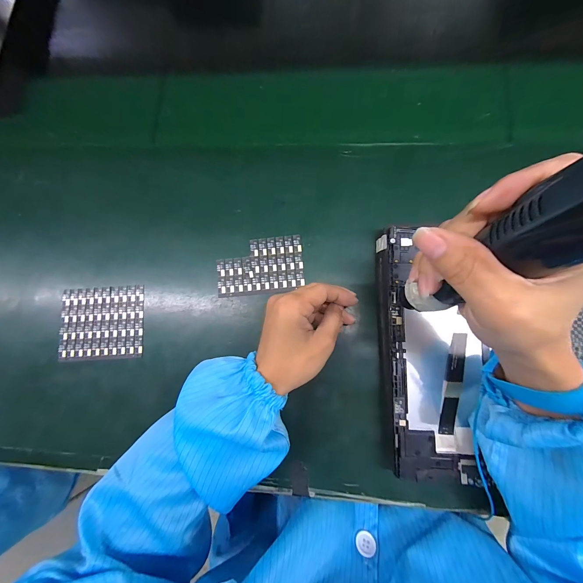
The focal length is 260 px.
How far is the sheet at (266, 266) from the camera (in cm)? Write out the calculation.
Edge pixels: (216, 271), (303, 262)
Actual span ≈ 10.1 cm
Apparent span = √((303 - 216)² + (271 - 262)²) = 87 px
Depth = focal length · actual span / apparent span = 260 · 10.1 / 87 = 30.2 cm
